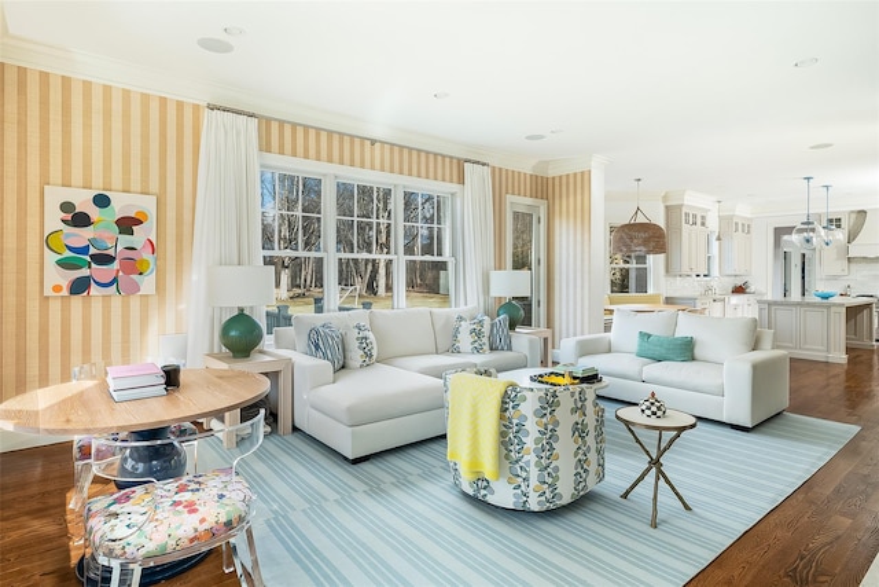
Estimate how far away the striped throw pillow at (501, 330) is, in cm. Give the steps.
Edges: (498, 315), (501, 351)
True size ≈ 37.2 cm
Size in the image = sqrt((501 - 498)^2 + (351 - 315)^2) = 36 px
Focal length ≈ 520 px
Distance = focal length * true size / size in the image = 520 * 37.2 / 36 = 537.3 cm
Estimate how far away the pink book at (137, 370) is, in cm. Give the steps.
Edges: (106, 371), (160, 368)
True size ≈ 24.7 cm
Size in the image = sqrt((160 - 106)^2 + (371 - 368)^2) = 54 px
Distance = focal length * true size / size in the image = 520 * 24.7 / 54 = 237.9 cm
